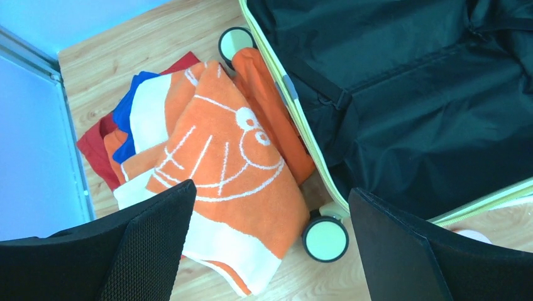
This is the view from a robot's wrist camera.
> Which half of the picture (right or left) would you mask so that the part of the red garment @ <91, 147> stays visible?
Right.
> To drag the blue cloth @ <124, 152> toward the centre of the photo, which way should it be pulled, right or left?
Right.
